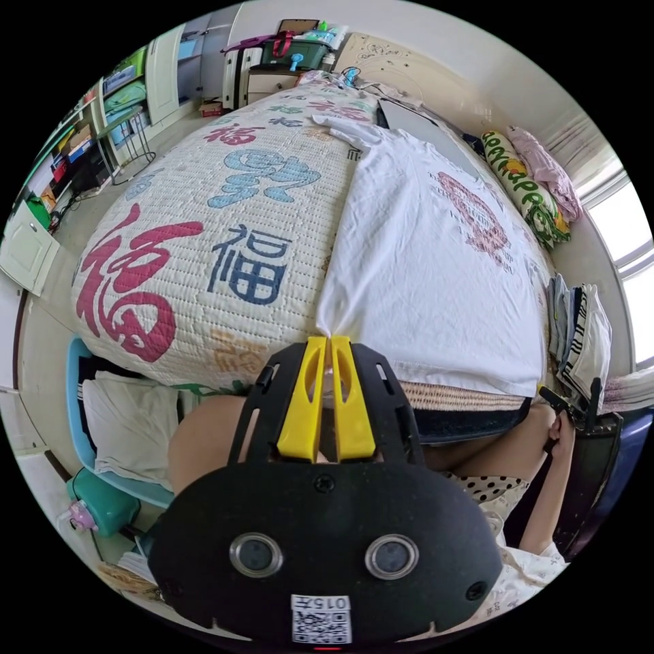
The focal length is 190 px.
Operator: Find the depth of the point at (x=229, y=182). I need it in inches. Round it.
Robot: Close to 8 in.
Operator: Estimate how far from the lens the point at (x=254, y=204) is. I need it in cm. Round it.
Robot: Close to 21 cm.
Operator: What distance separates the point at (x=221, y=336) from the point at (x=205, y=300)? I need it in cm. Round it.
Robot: Estimated: 4 cm.
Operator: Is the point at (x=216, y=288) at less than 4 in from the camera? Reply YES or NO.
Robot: NO
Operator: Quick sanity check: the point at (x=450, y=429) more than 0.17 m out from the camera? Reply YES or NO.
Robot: YES
